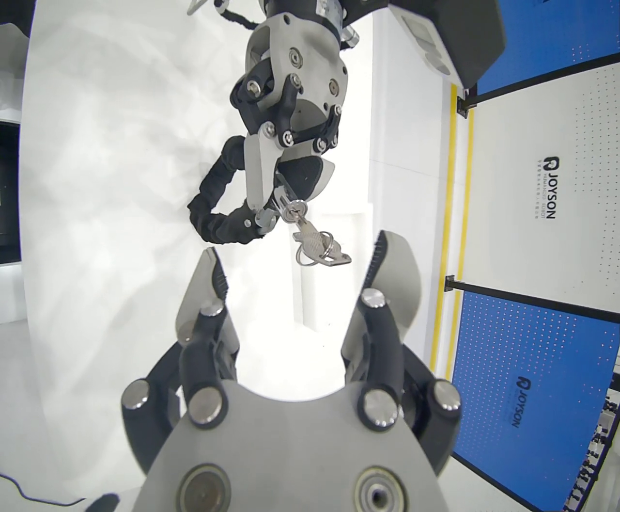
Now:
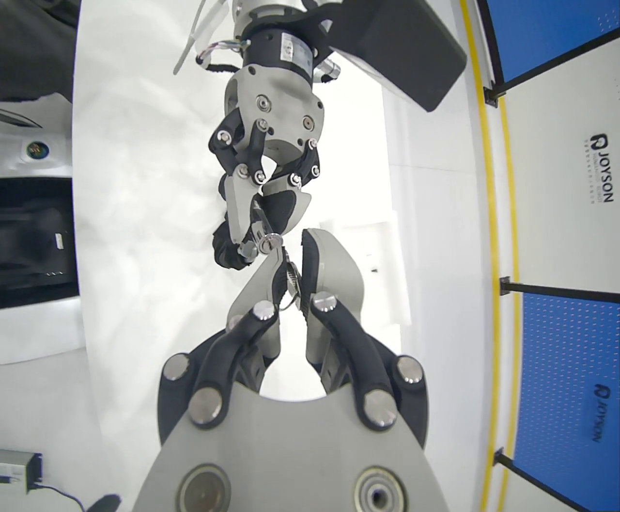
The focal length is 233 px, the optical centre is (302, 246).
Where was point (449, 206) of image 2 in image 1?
[412, 206]
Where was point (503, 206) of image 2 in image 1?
[458, 211]
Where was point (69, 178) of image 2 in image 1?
[16, 124]
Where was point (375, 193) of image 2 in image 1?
[355, 184]
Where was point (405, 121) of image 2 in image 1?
[383, 117]
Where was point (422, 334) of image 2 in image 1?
hidden
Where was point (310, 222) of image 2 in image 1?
hidden
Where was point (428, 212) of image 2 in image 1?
[393, 209]
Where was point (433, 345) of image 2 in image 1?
hidden
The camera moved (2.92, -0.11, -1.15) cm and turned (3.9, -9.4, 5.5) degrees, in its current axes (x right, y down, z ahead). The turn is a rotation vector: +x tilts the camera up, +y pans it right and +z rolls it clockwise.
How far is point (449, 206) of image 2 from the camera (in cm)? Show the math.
Match in image 1: (412, 206)
Lens distortion: small
Corrected for the turn = (412, 206) rotated by (-3.9, 9.4, -5.5) degrees = (457, 206)
Disparity in x = 457 - 449 = 8 px, too small to triangulate
Estimated depth ~ 150.4 cm
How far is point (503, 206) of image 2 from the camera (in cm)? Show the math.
Match in image 1: (458, 211)
Lens distortion: too large to triangulate
Estimated depth ~ 176.5 cm
